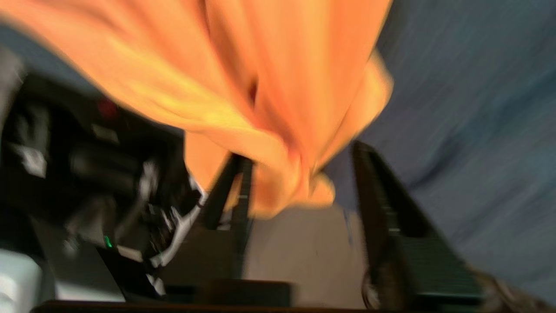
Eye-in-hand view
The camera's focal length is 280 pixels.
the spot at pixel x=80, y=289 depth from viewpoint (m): 0.22
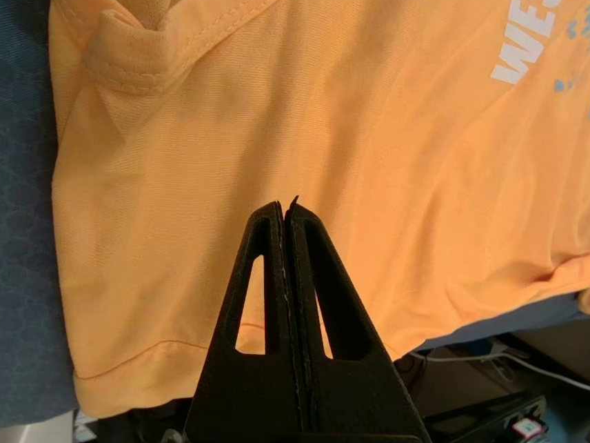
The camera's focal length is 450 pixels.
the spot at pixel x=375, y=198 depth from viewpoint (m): 0.18
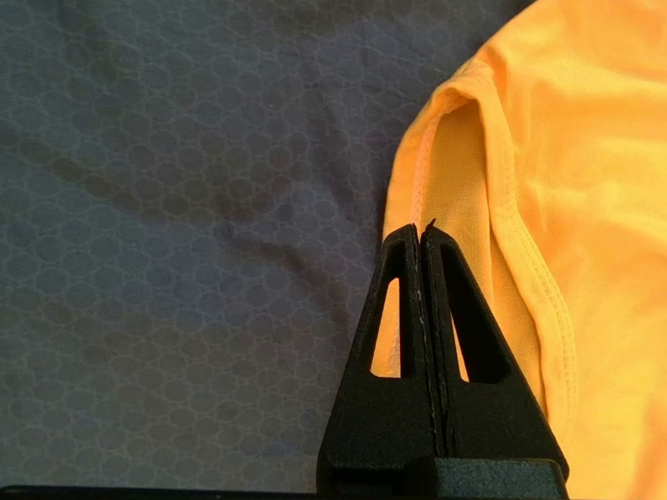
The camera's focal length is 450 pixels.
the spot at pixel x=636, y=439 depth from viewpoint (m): 0.15
